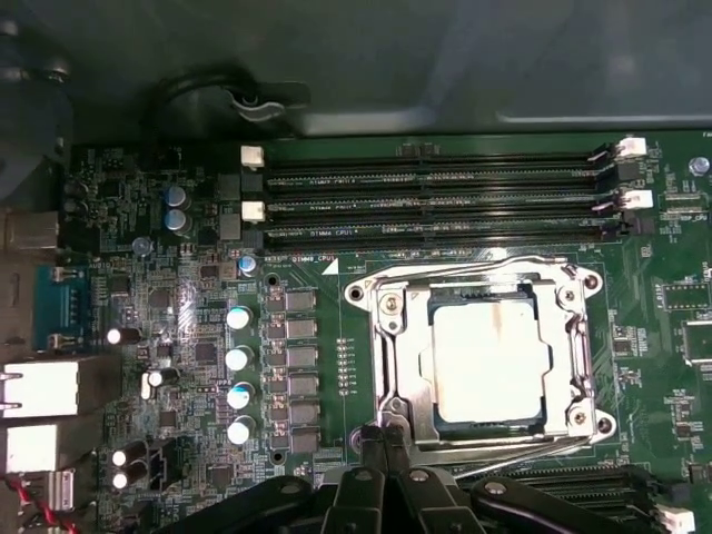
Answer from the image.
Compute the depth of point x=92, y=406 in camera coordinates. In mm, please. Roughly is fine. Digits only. 145
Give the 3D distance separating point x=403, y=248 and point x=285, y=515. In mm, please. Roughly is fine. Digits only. 105
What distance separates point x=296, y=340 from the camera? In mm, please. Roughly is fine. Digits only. 166
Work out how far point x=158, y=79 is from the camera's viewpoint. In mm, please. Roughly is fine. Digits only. 134
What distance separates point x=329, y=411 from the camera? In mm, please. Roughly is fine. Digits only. 166
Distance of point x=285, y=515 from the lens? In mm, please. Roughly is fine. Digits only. 97
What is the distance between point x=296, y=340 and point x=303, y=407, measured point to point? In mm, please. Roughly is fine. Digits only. 24
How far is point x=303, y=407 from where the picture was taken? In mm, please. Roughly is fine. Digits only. 159
